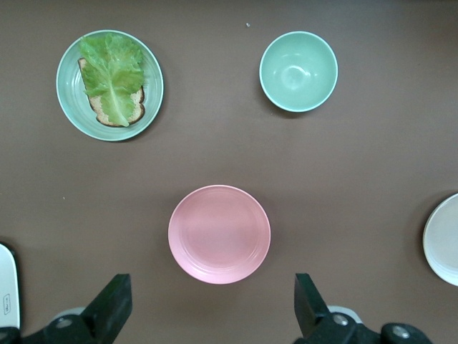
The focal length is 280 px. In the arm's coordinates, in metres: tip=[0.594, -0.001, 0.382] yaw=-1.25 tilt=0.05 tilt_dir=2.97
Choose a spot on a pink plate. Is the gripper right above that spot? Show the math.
Pink plate: pixel (218, 226)
Spot straight below the gripper: (230, 181)
Gap right in the picture: about -0.025 m
Gap up in the picture: about -0.088 m
Picture right, in the arm's axes = (cos(yaw), sin(yaw)) = (cos(-1.25), sin(-1.25)) = (0.315, -0.949)
Picture up, in the arm's axes = (-sin(yaw), cos(yaw)) = (0.949, 0.315)
Move = gap right * picture right + gap up * picture up = -0.025 * (0.315, -0.949) + (-0.088) * (0.949, 0.315) = (-0.091, -0.004) m
Goal = tip + move = (0.594, -0.001) + (-0.091, -0.004) = (0.503, -0.005) m
Distance to move = sqrt((-0.091)^2 + (-0.004)^2) = 0.091 m
Lined up (within 0.02 m)? 0.091 >= 0.02, so no
